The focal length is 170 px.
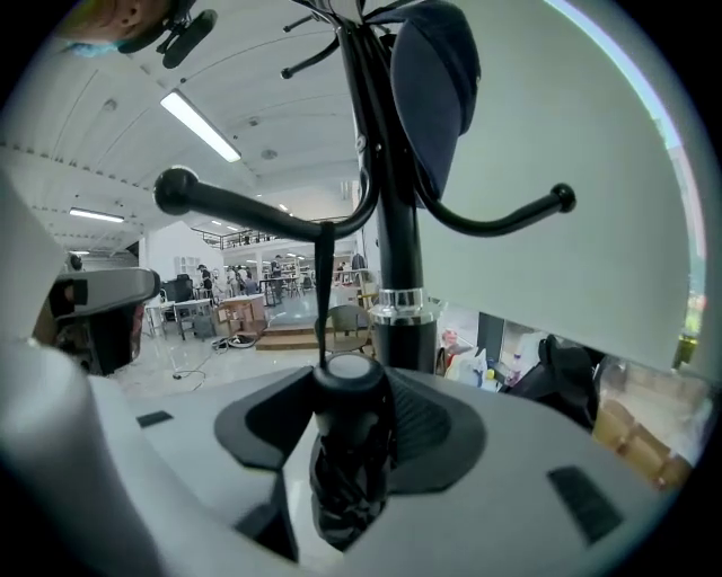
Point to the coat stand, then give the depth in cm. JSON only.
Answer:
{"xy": [398, 254], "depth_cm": 11.5}

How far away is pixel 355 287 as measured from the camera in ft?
10.684

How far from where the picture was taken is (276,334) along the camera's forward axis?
2683mm

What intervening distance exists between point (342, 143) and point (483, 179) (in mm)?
2344

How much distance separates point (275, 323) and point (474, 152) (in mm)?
3442

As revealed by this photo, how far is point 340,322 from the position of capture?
1807 millimetres

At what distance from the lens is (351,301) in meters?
3.348

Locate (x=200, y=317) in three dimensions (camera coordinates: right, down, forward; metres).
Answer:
(-2.924, 0.572, 2.567)

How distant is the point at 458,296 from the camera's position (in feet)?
3.294

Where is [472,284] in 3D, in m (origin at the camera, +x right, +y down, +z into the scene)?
(0.669, -0.015, 0.857)

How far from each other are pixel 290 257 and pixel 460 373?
4080 millimetres

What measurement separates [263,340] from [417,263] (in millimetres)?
2909

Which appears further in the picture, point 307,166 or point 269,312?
point 269,312

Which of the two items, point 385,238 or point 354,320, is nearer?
point 385,238

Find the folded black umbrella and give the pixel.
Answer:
(350, 475)

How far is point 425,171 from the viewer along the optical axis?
89 mm

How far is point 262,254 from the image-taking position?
13.303ft

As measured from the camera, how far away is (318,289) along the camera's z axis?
103 mm

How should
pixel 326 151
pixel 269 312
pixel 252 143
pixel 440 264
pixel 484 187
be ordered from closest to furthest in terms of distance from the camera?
pixel 484 187
pixel 440 264
pixel 252 143
pixel 326 151
pixel 269 312
